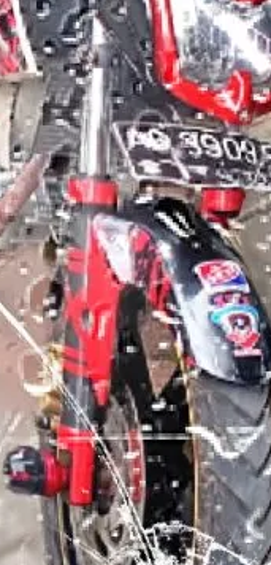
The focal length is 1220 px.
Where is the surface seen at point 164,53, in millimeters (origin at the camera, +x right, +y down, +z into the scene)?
(41, -326, 1723)

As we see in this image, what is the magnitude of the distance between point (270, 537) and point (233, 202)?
19.1 inches

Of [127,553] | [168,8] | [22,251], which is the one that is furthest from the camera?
[22,251]

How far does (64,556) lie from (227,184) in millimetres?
797

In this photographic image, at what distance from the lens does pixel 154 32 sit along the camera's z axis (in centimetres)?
172

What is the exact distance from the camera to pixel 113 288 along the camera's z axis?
6.13ft

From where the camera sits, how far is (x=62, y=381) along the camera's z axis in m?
1.97

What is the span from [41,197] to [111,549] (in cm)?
62

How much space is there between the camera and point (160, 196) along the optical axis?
185cm

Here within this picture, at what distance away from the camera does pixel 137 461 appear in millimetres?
2001

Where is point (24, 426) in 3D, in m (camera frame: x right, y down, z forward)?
(-0.23, 0.29, 2.56)

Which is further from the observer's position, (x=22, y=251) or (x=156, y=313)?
(x=22, y=251)

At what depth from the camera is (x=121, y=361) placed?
6.38 ft

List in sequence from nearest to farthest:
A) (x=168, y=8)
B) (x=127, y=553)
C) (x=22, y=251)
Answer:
(x=168, y=8) < (x=127, y=553) < (x=22, y=251)

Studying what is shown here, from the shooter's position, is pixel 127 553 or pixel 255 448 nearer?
pixel 255 448

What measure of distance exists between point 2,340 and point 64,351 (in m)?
0.88

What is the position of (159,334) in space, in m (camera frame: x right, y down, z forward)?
(0.03, 0.07, 1.82)

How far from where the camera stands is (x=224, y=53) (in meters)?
1.72

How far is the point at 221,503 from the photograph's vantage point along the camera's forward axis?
5.72 ft

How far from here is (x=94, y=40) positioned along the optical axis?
6.07 feet

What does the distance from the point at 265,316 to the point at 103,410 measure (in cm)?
34

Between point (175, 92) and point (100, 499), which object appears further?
point (100, 499)

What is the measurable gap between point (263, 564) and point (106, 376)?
36 cm
